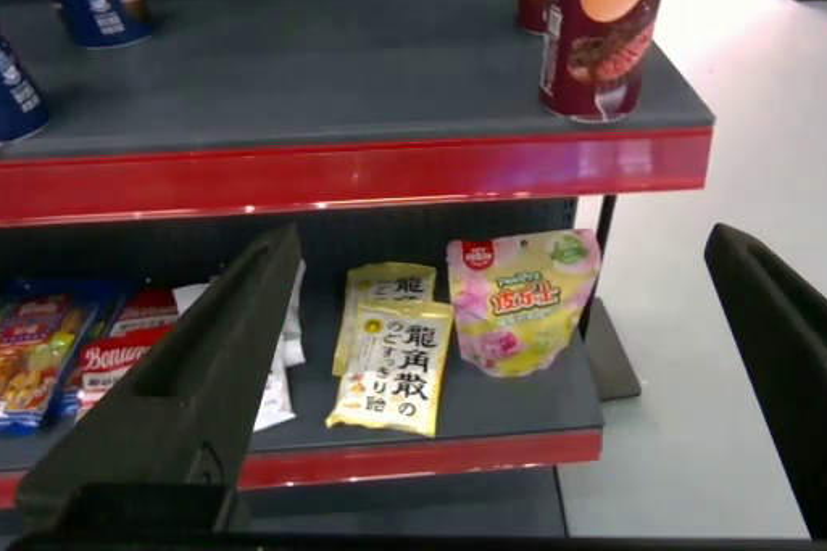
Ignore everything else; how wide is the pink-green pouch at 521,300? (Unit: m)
About 0.164 m, judging by the image.
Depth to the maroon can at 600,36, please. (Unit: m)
About 0.295 m.
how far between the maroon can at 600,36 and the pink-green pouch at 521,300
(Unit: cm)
Looks like 36.1 cm.
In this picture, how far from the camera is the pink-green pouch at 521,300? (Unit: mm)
Roughly 613 mm from the viewpoint.
